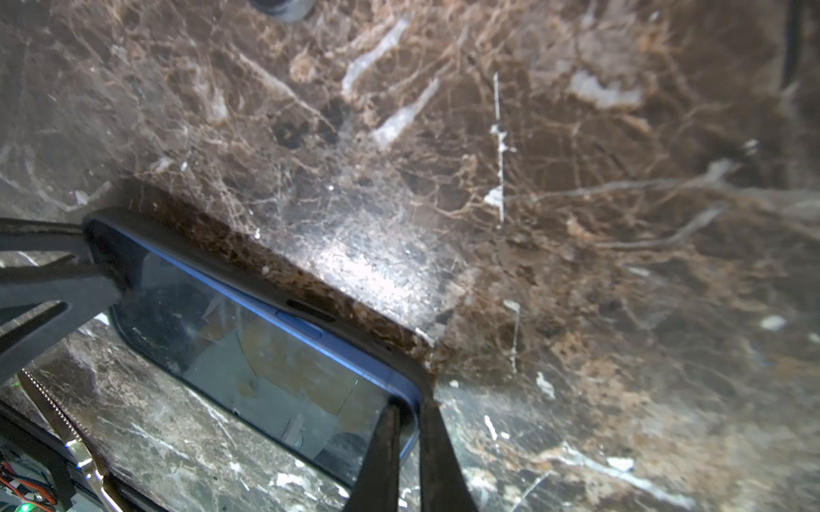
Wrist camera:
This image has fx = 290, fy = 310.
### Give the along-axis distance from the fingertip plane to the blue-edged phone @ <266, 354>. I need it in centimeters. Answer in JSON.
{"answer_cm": 2.6}

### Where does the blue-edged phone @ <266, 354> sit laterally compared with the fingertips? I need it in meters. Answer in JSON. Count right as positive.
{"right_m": -0.057}

